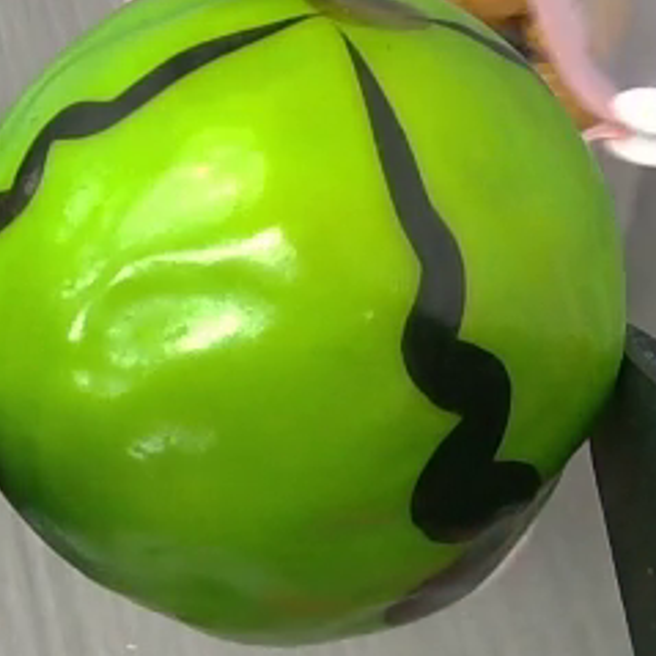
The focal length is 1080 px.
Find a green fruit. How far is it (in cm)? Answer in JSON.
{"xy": [286, 273], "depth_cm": 9.7}
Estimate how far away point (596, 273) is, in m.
0.116
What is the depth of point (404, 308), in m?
0.098
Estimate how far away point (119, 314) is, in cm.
9.9
